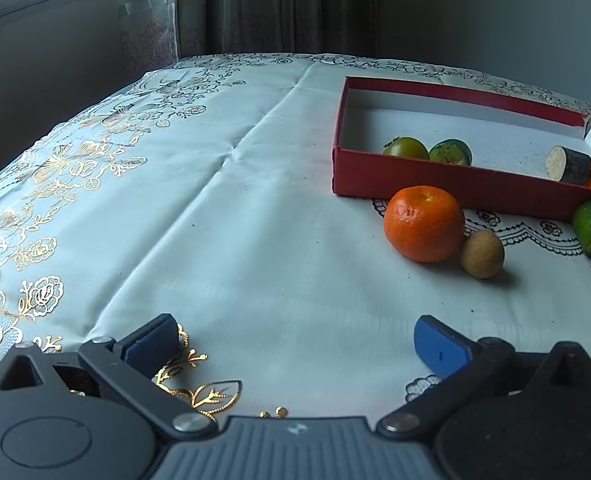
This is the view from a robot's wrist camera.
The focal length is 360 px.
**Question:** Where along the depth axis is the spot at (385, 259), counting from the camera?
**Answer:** 19.0 centimeters.

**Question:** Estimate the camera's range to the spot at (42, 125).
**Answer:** 62.5 centimeters.

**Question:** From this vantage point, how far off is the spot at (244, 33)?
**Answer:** 72.0 centimeters.

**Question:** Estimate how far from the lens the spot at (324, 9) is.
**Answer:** 99.1 centimeters.

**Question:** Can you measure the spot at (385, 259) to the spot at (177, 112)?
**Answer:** 29.9 centimeters.

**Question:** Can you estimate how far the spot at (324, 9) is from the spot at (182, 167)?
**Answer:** 101.2 centimeters.

